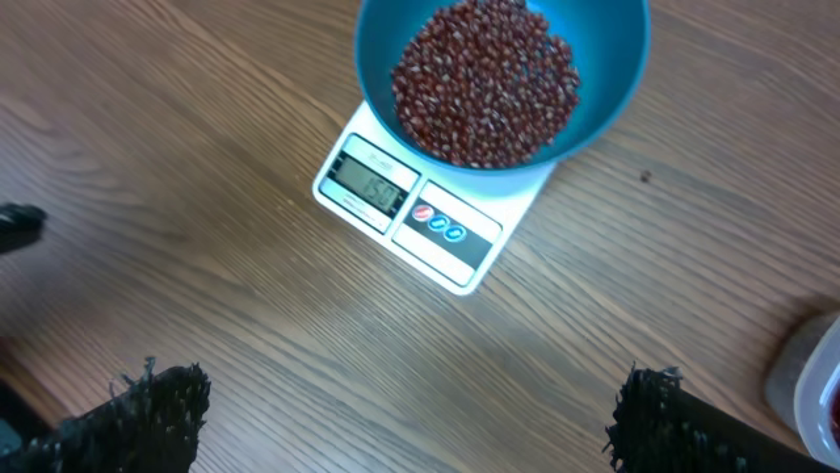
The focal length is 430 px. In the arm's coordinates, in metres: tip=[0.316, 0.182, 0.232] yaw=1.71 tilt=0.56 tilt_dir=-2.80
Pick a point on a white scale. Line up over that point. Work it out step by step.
White scale: pixel (439, 212)
Spot straight below the gripper: (456, 315)
Offset right in the image ~ -0.012 m
Offset up in the image ~ 0.077 m
Image right, in the arm's axes = (cos(yaw), sin(yaw)) = (cos(1.71), sin(1.71)) = (-0.139, 0.990)
Image up, in the arm's axes = (-sin(yaw), cos(yaw)) = (-0.990, -0.139)
Move = offset right * image right + offset up * image up = -0.012 * (-0.139, 0.990) + 0.077 * (-0.990, -0.139) = (-0.075, -0.023) m
Goal = tip + move = (0.316, 0.182) + (-0.075, -0.023) = (0.241, 0.159) m
Distance to move = sqrt((-0.075)**2 + (-0.023)**2) = 0.078 m
Lined up already (within 0.02 m)? 0.078 >= 0.02, so no
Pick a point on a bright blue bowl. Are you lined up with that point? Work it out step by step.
Bright blue bowl: pixel (601, 25)
Spot straight below the gripper: (456, 315)
Offset right in the image ~ 0.096 m
Offset up in the image ~ 0.188 m
Image right, in the arm's axes = (cos(yaw), sin(yaw)) = (cos(1.71), sin(1.71)) = (-0.139, 0.990)
Image up, in the arm's axes = (-sin(yaw), cos(yaw)) = (-0.990, -0.139)
Move = offset right * image right + offset up * image up = 0.096 * (-0.139, 0.990) + 0.188 * (-0.990, -0.139) = (-0.199, 0.069) m
Goal = tip + move = (0.316, 0.182) + (-0.199, 0.069) = (0.117, 0.251) m
Distance to move = sqrt((-0.199)**2 + 0.069**2) = 0.211 m
Lined up (within 0.02 m)? 0.211 >= 0.02, so no
